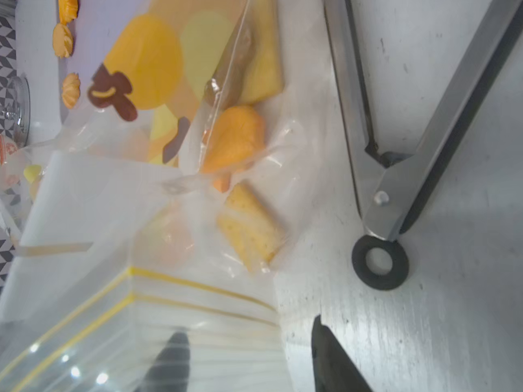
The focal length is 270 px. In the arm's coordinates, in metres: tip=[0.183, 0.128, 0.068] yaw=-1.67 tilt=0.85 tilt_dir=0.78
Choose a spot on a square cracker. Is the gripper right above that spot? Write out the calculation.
Square cracker: at (250, 224)
Where the gripper would land: (305, 294)
Gap right in the picture ~ -0.029 m
Gap up in the picture ~ 0.031 m
Picture right, in the arm's axes = (cos(yaw), sin(yaw)) = (cos(-1.67), sin(-1.67)) = (-0.099, -0.995)
Picture up, in the arm's axes = (-sin(yaw), cos(yaw)) = (0.995, -0.099)
Move = gap right * picture right + gap up * picture up = -0.029 * (-0.099, -0.995) + 0.031 * (0.995, -0.099) = (0.034, 0.026) m
Goal = tip + move = (0.183, 0.128) + (0.034, 0.026) = (0.217, 0.154) m
Length of the move = sqrt(0.034**2 + 0.026**2) = 0.043 m
Lined up (within 0.02 m)? 0.043 >= 0.02, so no
